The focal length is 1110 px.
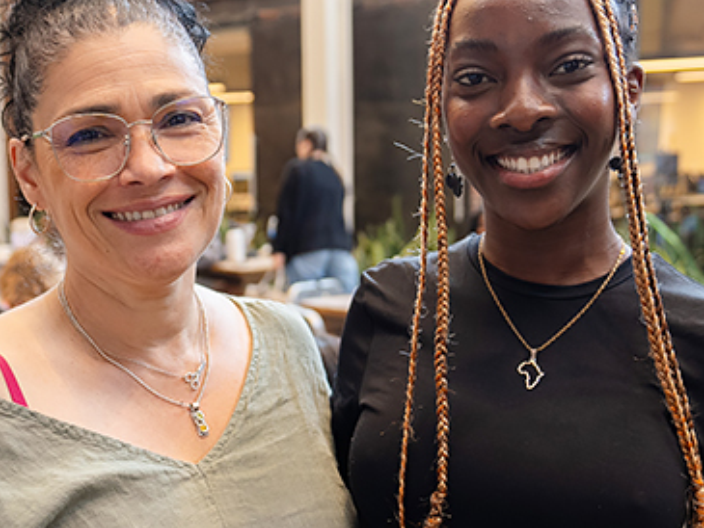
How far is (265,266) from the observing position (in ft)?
26.2

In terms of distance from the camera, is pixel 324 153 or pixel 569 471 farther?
pixel 324 153

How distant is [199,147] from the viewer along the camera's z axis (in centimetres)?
125

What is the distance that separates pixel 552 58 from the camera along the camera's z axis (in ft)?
3.57

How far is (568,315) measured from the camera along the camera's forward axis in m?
1.16

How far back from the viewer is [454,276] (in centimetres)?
126

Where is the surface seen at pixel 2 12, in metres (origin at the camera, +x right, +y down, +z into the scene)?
(-0.41, -0.30, 1.32)

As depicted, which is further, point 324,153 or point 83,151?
point 324,153

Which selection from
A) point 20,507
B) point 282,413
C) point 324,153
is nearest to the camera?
point 20,507

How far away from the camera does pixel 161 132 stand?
123 centimetres

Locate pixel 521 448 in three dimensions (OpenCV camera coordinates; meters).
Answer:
(0.17, 0.19, 1.11)

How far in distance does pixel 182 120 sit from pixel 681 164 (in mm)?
7770

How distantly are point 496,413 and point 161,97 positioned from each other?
1.64 feet

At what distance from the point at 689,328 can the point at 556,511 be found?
0.75 feet

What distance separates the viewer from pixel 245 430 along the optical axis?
1277mm

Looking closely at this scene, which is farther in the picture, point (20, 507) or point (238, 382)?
point (238, 382)

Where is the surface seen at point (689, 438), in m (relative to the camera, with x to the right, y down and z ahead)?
(0.33, 0.17, 1.09)

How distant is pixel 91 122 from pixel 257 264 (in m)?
6.91

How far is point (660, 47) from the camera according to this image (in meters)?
8.60

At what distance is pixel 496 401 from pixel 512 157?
0.82ft

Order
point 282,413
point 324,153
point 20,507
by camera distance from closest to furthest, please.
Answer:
point 20,507 → point 282,413 → point 324,153

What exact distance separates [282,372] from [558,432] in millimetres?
400

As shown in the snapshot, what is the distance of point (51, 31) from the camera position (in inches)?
49.0
